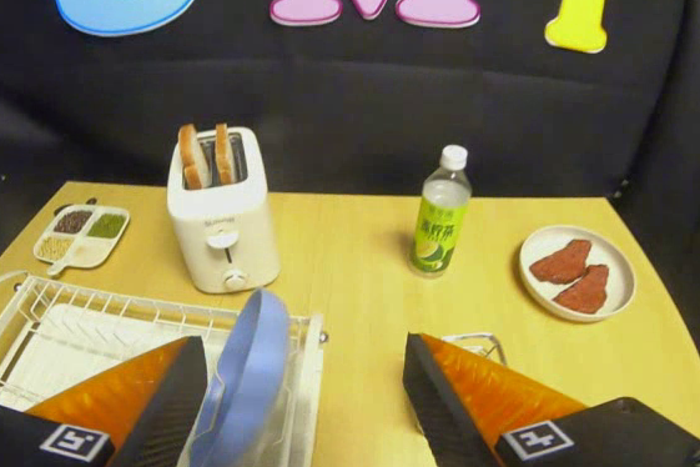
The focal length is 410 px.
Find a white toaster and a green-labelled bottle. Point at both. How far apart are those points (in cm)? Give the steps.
White toaster: at (222, 215), depth ≈ 45.7 cm
Green-labelled bottle: at (442, 215), depth ≈ 48.3 cm
Difference in the image plane ≈ 26.2 cm
Depth difference = 48.3 - 45.7 = 2.6 cm
Total distance = √(difference in the image plane² + depth difference²) = √(26.2² + 2.6²) = 26.3 cm
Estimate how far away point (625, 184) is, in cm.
86.2
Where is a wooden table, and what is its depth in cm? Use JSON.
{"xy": [366, 301], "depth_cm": 52.1}
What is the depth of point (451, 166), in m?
0.461
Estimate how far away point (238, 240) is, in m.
0.476
